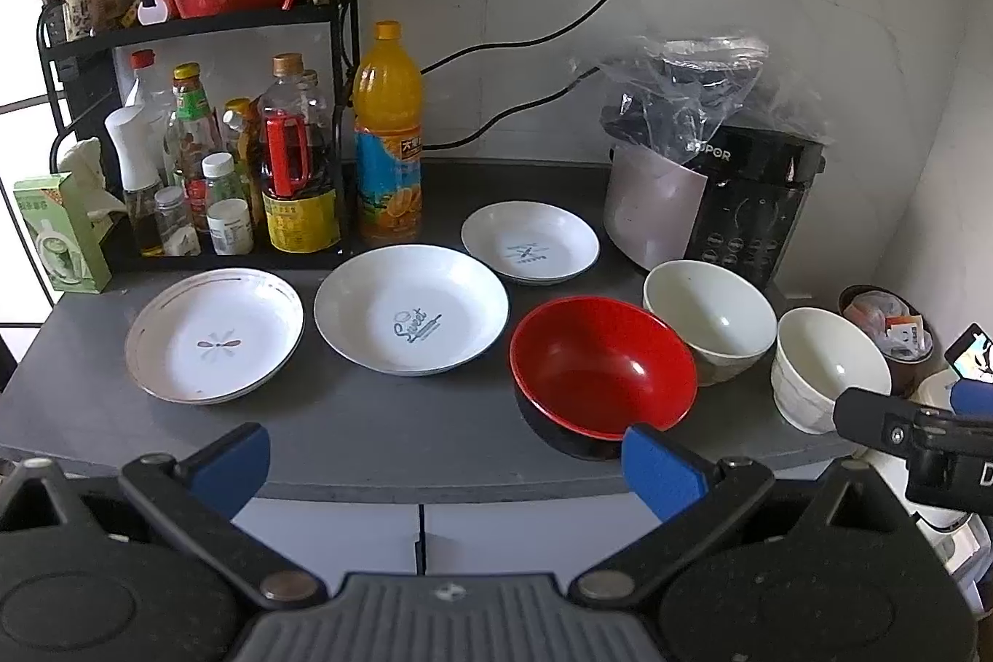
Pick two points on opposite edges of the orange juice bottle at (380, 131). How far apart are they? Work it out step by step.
Real span ~ 7.3 cm
Edges: (357, 131), (420, 131)
Span in the image = 420 - 357 = 63 px
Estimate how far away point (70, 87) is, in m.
0.63
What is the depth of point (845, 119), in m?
0.76
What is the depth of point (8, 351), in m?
1.06
